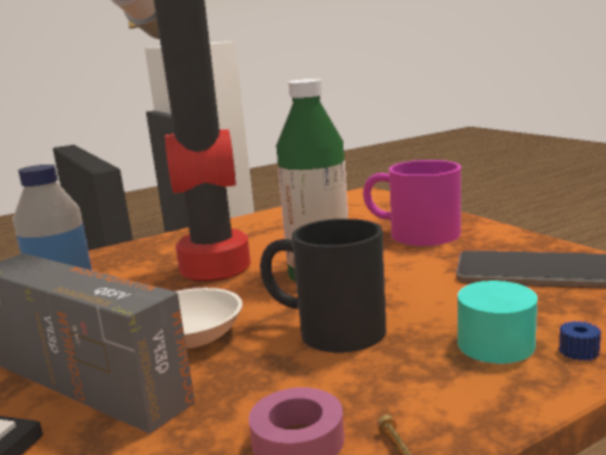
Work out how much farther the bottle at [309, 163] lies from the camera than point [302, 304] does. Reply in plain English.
87 mm behind.
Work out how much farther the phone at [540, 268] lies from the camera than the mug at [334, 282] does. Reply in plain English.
117 mm behind.
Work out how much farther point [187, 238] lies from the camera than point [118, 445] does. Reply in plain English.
272 mm behind.
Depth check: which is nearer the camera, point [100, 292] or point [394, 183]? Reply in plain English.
Looks like point [100, 292].
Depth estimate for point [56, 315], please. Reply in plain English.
The depth is 414 mm.
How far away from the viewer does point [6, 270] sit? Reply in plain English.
Depth: 460 mm.
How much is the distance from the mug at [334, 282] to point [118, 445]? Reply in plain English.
Estimated: 177 mm.
